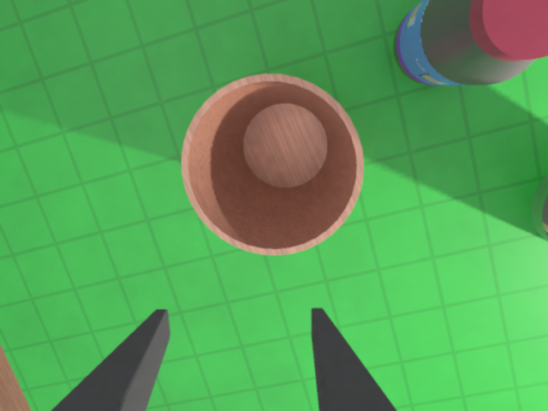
Question: Tell me how far into the scene the cup at pixel x=272, y=164 sits, measured from the camera. Answer in metres.
Answer: 0.281

Question: I wonder if the bottle at pixel x=471, y=40 is further away from the camera than the spot at x=275, y=393.
Answer: No

Question: By how much does the camera's distance to the spot at x=156, y=396 exceed its distance to the spot at x=484, y=218 (metres)?
Answer: 0.058

Question: Please report the distance between the lens and the spot at x=286, y=325. Answer in metres.
Answer: 0.312

Question: So how much further back is the spot at x=241, y=95 than the spot at x=478, y=27, then (metres)?
Answer: 0.071

Question: The spot at x=508, y=10 is how far from the camera (metres)?
Answer: 0.135

Question: What's the straight distance from the cup at pixel x=272, y=164 over to the bottle at pixel x=471, y=40 (metres)?
Answer: 0.147

